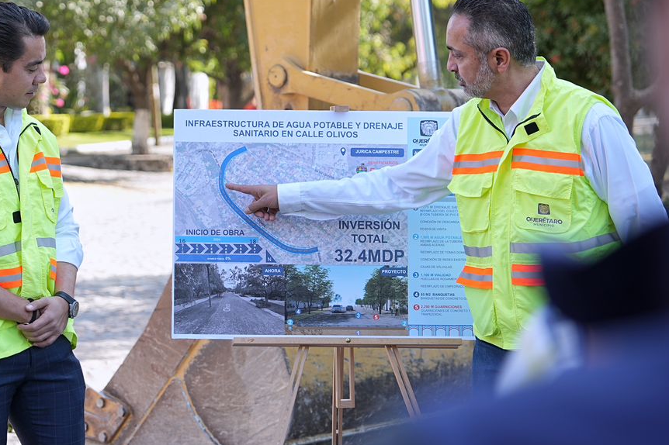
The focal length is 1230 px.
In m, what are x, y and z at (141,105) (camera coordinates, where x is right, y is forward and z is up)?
(-4.55, 28.67, 2.78)

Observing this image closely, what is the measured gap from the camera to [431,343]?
4695 mm

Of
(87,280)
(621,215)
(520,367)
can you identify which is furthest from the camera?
(87,280)

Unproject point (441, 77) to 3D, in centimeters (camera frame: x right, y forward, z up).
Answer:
(48, 560, 66)

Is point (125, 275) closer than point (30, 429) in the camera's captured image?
No

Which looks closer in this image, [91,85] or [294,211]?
[294,211]

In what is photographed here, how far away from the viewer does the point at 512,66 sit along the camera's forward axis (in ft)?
13.0

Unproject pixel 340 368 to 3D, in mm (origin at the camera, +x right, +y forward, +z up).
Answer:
(20, 4689, -554)

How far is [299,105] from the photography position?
5480 mm

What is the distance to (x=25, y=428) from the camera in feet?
12.7

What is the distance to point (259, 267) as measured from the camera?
476 centimetres

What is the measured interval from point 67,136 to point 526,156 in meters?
36.7

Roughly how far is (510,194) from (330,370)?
210cm

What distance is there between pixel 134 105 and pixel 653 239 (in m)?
28.7

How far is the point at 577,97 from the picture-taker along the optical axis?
386cm

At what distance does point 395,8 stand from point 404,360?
31.9 m

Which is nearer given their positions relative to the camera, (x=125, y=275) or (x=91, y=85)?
(x=125, y=275)

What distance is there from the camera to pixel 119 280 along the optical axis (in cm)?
1282

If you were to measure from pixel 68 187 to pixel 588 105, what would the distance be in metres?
18.3

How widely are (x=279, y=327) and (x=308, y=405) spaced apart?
3.58ft

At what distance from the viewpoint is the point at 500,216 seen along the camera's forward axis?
12.9 feet

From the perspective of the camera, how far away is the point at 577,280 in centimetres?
84

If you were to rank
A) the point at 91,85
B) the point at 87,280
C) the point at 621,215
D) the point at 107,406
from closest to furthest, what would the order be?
the point at 621,215, the point at 107,406, the point at 87,280, the point at 91,85
